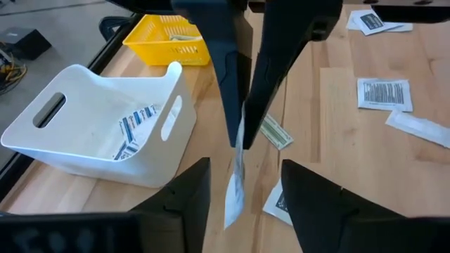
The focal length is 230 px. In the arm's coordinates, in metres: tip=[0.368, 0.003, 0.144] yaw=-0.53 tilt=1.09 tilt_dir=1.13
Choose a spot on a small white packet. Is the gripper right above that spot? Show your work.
Small white packet: at (383, 93)
Spot straight below the gripper: (264, 245)
Gap right in the image ≈ 0.163 m
Gap up in the image ≈ 0.158 m
Image right, in the arm's axes = (cos(yaw), sin(yaw)) = (cos(-0.53), sin(-0.53)) = (0.863, -0.506)
Image up, in the arm's axes = (-sin(yaw), cos(yaw)) = (0.506, 0.863)
Move = gap right · image right + gap up · image up = 0.163 · (0.863, -0.506) + 0.158 · (0.506, 0.863) = (0.221, 0.054) m
Target = tip + move = (0.368, 0.003) + (0.221, 0.054) = (0.589, 0.057) m
Distance to move = √(0.221² + 0.054²) = 0.228 m
Lined up (within 0.02 m)? 0.228 ≥ 0.02, so no
